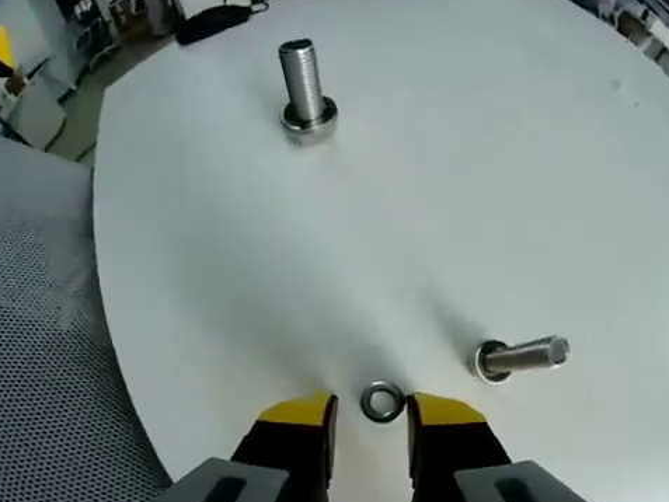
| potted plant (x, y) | Potted plant not found. |
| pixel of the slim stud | (522,356) |
